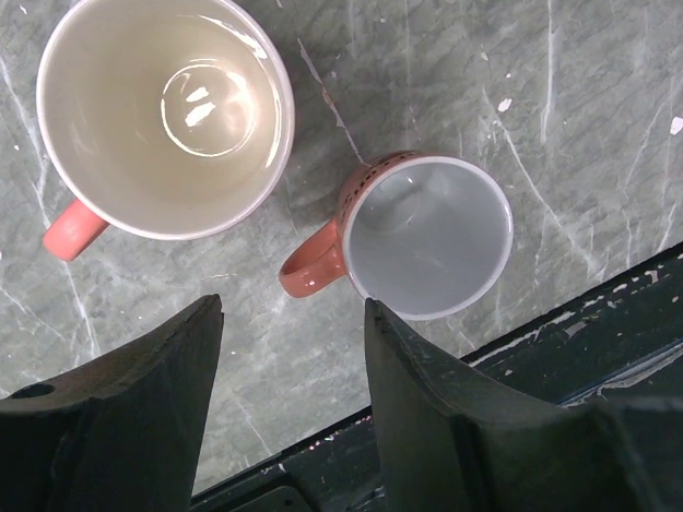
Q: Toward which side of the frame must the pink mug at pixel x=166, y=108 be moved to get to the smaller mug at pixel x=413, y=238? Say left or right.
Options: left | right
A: right
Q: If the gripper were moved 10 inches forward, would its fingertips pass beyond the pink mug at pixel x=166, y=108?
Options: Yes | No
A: Yes
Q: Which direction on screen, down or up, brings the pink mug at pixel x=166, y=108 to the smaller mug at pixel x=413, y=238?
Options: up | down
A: down
